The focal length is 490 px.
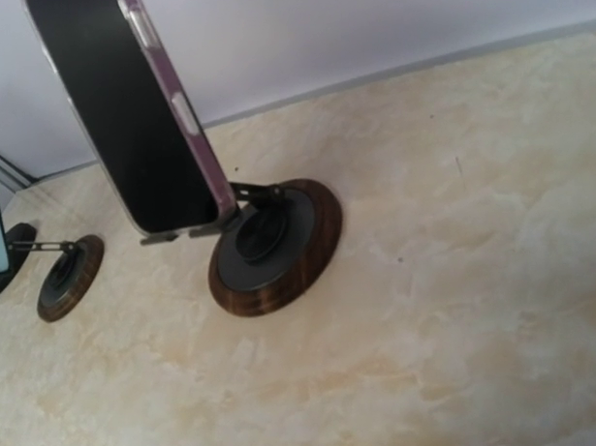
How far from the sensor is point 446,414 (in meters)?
0.176

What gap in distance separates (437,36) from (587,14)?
3.86 inches

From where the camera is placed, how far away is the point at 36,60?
0.499m

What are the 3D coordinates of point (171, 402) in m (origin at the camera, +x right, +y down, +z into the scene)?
(-0.072, 0.102, 0.266)

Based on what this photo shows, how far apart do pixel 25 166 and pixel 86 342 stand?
1.874 ft

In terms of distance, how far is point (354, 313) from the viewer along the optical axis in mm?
231

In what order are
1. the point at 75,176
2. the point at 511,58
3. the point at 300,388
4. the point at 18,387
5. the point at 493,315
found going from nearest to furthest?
the point at 493,315, the point at 300,388, the point at 511,58, the point at 18,387, the point at 75,176

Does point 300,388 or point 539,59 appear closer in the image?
point 300,388

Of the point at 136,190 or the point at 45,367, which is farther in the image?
the point at 45,367

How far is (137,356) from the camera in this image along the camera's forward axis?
31.0 cm

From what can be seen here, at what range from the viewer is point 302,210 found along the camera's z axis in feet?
0.922

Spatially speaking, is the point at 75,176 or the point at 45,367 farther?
the point at 75,176

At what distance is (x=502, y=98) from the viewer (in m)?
0.257

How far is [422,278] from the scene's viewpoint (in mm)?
221

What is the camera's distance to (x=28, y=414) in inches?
13.72

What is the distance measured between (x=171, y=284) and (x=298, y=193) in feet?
0.379

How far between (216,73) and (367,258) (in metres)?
0.256

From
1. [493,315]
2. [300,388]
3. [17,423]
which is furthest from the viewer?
[17,423]

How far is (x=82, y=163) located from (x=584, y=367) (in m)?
0.684

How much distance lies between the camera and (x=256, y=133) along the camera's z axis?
393 millimetres

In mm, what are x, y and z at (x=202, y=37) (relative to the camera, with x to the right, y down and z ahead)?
(-79, -155, 392)

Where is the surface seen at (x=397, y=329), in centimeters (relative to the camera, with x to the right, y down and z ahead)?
(4.4, 4.7, 21.2)

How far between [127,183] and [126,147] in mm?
22
